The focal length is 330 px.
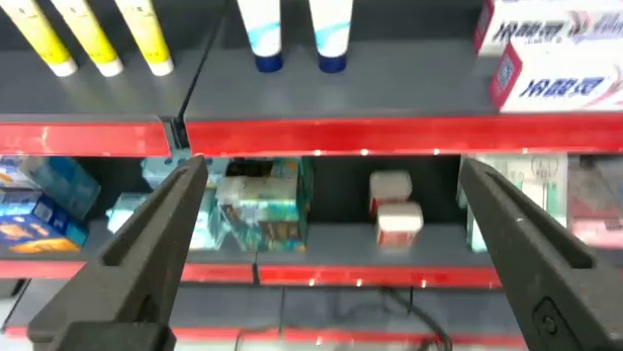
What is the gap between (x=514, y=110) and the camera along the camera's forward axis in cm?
33.2

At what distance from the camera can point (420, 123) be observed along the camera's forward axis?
34.2 centimetres

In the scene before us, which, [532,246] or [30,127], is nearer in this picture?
[532,246]

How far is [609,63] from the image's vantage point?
0.28 metres

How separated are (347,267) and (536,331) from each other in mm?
594

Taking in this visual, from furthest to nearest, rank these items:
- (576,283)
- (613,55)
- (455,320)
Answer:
(455,320) → (613,55) → (576,283)

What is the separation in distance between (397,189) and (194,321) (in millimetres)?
715

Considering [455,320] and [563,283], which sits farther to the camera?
[455,320]

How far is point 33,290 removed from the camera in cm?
105.9

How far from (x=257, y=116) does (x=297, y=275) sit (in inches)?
16.48

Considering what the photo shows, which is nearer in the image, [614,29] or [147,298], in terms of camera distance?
[147,298]

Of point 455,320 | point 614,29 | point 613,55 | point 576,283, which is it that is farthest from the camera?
point 455,320

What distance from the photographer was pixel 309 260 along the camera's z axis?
0.67 metres

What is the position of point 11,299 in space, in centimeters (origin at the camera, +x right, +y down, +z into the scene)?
(-109.3, 45.4, 119.4)

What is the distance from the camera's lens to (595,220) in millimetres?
674

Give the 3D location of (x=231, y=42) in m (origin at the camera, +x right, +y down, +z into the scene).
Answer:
(-0.108, -0.178, 0.448)

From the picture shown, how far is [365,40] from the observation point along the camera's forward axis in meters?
0.43

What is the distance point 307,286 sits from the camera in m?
0.99

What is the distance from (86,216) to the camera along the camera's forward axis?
763mm

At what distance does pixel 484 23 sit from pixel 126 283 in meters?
0.44

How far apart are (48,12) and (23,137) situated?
298mm

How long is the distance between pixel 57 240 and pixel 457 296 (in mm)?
1025

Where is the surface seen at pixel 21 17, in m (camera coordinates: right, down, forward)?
(-0.321, -0.175, 0.370)
